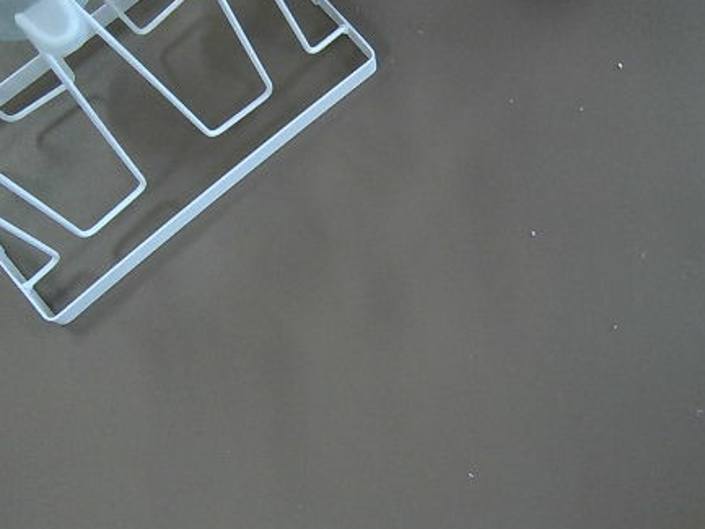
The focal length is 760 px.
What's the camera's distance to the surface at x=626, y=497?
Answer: about 368 mm
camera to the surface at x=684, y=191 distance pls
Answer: about 399 mm
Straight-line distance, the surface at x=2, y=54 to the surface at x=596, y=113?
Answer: about 342 mm
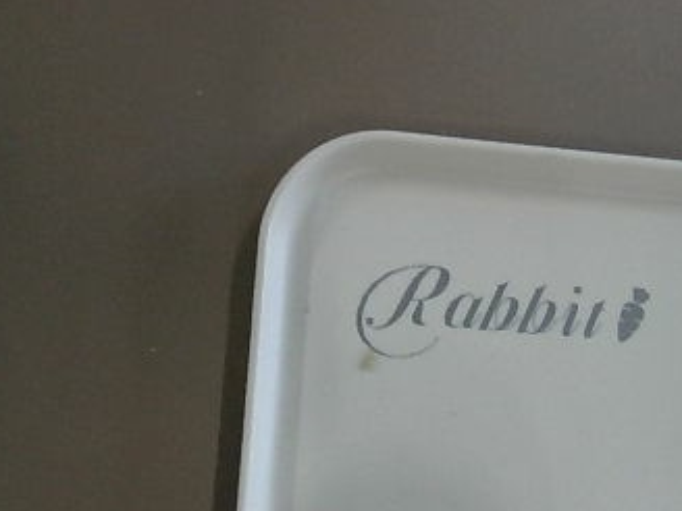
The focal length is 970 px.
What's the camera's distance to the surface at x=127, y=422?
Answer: about 270 mm
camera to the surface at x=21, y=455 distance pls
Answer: about 267 mm
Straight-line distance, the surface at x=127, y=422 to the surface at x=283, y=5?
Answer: about 129 mm
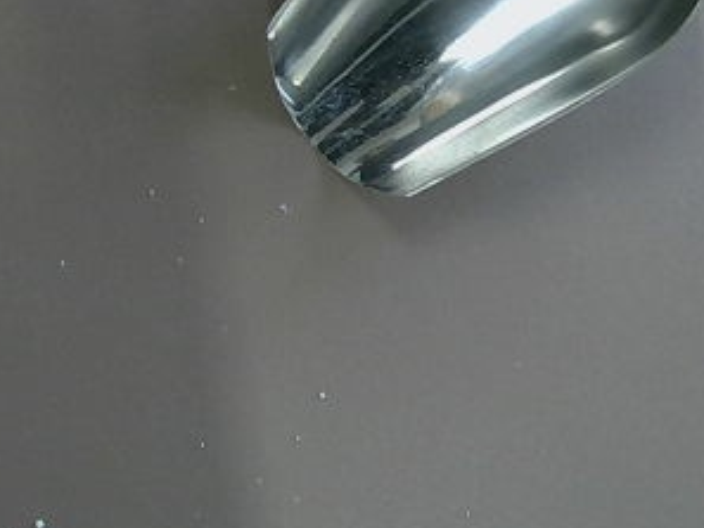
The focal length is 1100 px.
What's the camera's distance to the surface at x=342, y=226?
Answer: about 361 mm
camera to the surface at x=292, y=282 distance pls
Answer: about 362 mm
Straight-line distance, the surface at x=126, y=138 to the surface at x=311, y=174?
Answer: about 62 mm
